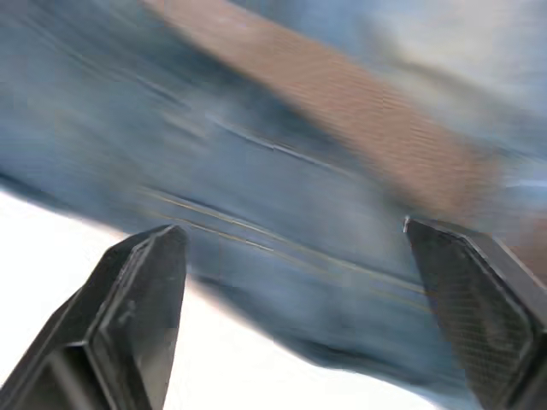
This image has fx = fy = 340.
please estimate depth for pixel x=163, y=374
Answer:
approx. 7.5 centimeters
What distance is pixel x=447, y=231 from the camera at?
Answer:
approx. 7.7 centimeters
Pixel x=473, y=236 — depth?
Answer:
approx. 7.3 centimeters
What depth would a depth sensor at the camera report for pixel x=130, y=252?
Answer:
approx. 7.3 centimeters
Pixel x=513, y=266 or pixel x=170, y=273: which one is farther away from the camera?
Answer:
pixel x=170, y=273
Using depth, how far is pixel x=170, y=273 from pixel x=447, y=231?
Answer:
approx. 6.8 centimeters
